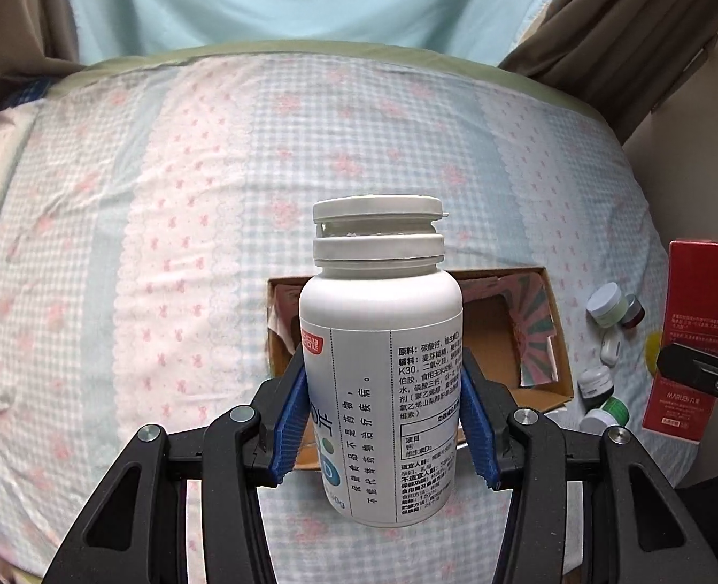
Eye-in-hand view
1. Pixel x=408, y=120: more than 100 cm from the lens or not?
no
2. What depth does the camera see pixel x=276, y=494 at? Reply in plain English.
Close to 32 cm.
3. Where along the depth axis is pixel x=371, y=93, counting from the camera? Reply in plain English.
The camera is 50 cm from pixel x=371, y=93.
